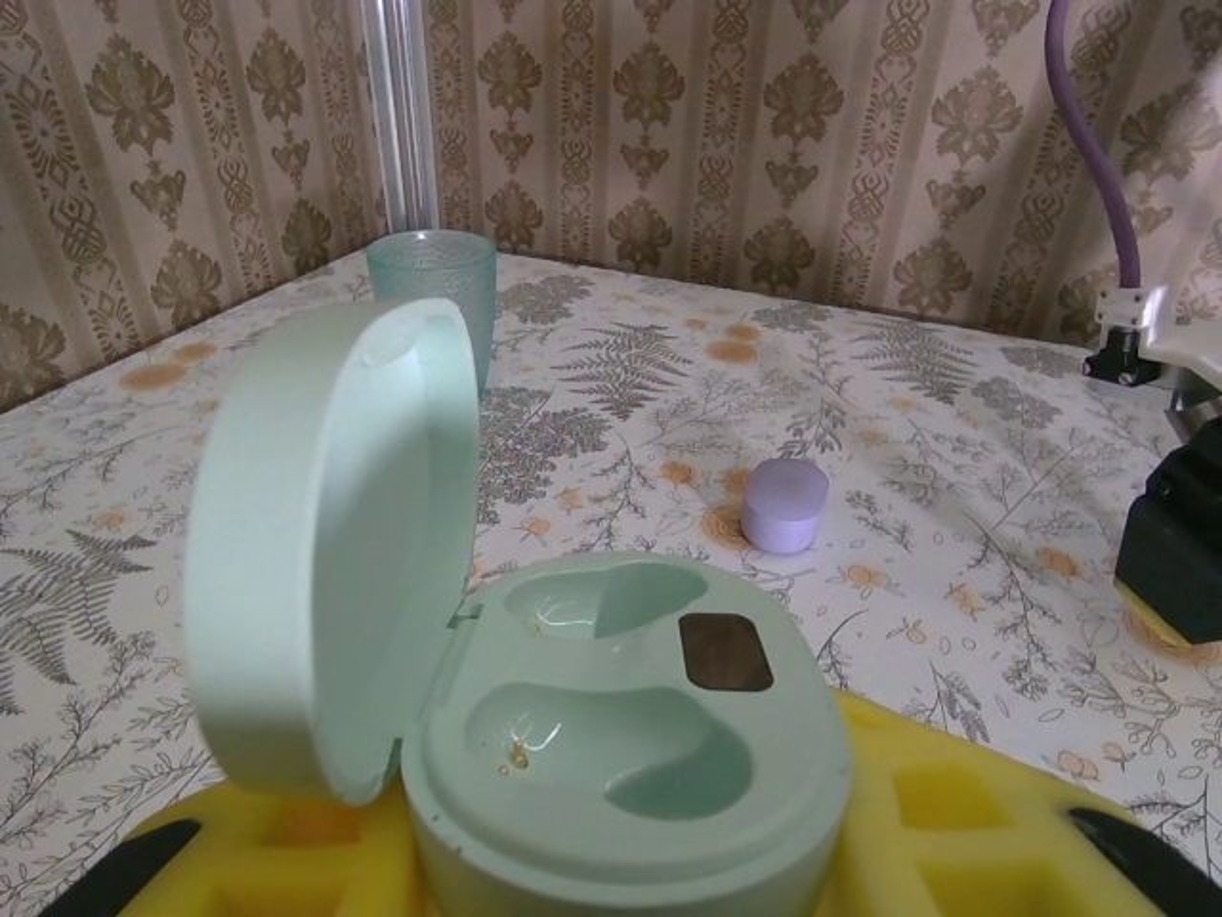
<question>Is a gripper opening of 8 centimetres too small to fit around the closed lilac case located at (783,501)?</question>
<answer>nope</answer>
<question>In the wrist camera's frame, what's the left/right, up/down and forward/back translation from the mint charging case located at (631,734) to the closed lilac case located at (783,501)? No need to be exact.</question>
<answer>right 8 centimetres / up 0 centimetres / forward 30 centimetres</answer>
